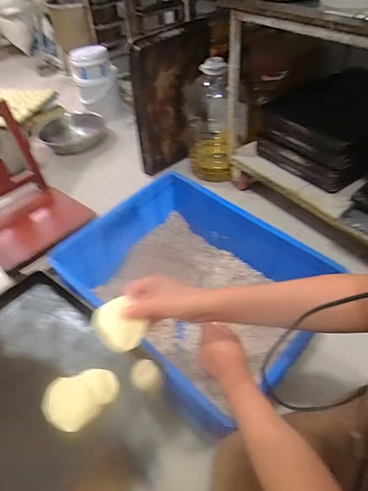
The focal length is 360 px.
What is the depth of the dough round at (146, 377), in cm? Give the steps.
Endpoints: (146, 359), (146, 392)
True size ≈ 5.5 cm
Size in pixels = 392 − 359 = 33 px
Depth = focal length × true size / size in pixels = 360 × 5.5 / 33 = 60.0 cm
